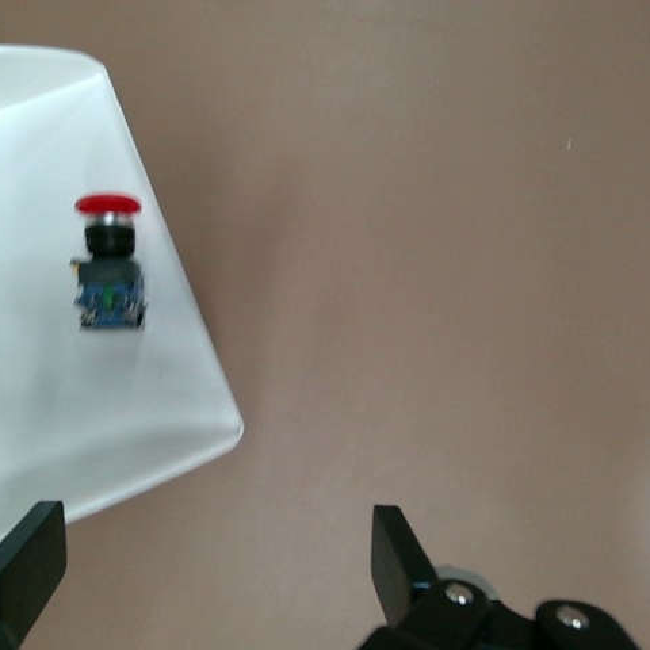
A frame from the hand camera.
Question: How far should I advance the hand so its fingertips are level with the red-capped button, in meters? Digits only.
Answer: 0.154

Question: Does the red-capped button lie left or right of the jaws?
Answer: left

